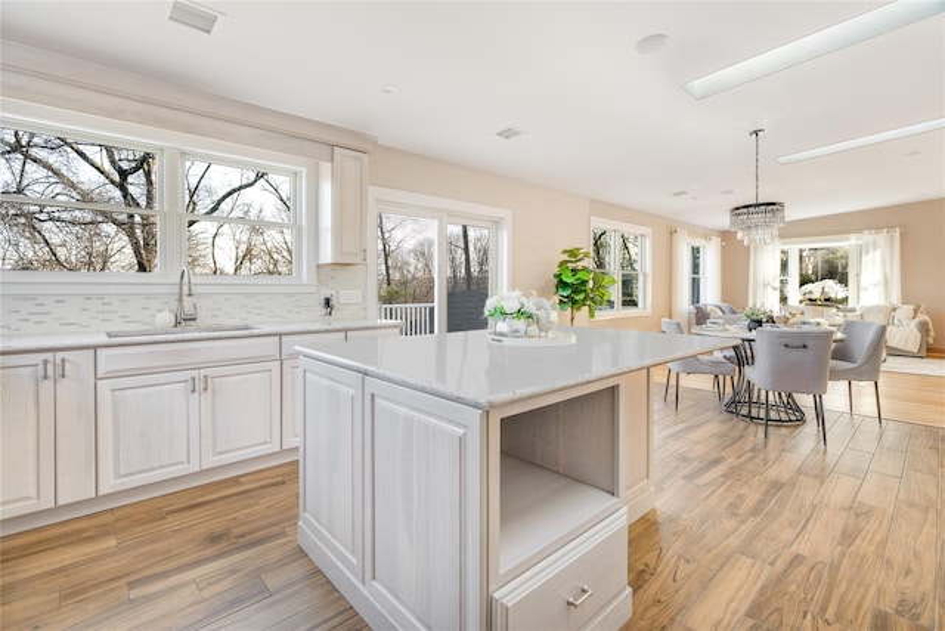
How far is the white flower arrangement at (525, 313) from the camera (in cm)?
207.2
